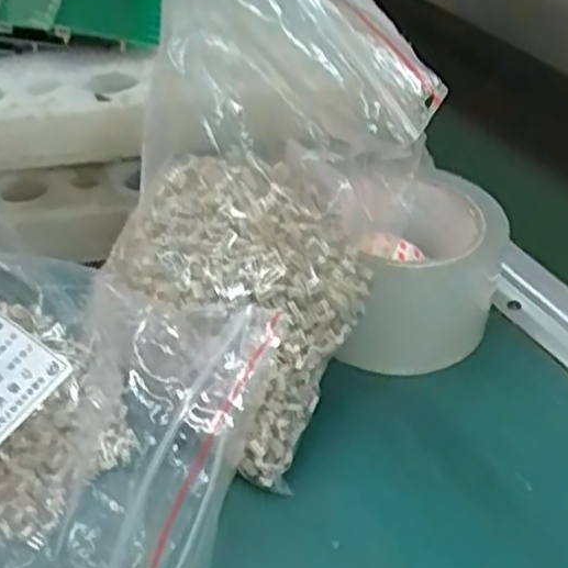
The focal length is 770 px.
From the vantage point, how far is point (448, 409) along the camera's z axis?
0.367m

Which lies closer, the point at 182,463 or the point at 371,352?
the point at 182,463

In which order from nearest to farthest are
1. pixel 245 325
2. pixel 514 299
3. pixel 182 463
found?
1. pixel 182 463
2. pixel 245 325
3. pixel 514 299

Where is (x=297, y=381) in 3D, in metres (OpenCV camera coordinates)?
(0.006, 0.042, 0.327)

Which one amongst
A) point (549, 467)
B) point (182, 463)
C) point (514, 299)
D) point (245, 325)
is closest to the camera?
point (182, 463)

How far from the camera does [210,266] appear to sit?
1.067 feet

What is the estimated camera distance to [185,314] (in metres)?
0.311

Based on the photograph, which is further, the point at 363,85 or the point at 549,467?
the point at 549,467

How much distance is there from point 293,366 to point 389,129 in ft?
0.351

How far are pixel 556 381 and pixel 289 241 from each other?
0.159 m

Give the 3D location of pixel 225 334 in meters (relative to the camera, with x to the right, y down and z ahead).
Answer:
(-0.022, 0.020, 0.298)

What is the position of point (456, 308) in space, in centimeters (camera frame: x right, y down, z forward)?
(8.6, 1.2, 38.3)

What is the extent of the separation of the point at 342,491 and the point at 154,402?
10.0 centimetres

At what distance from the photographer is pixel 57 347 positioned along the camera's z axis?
33.9 cm

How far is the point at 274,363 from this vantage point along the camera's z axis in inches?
12.44

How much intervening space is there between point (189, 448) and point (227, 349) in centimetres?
4.2

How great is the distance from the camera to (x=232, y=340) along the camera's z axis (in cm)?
29.5

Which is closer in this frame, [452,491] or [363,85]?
[363,85]

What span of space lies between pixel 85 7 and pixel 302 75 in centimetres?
20.7

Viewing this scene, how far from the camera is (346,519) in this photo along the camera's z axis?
0.317m

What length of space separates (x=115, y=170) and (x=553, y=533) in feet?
0.965

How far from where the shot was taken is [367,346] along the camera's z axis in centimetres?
36.1

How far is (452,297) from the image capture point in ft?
1.233
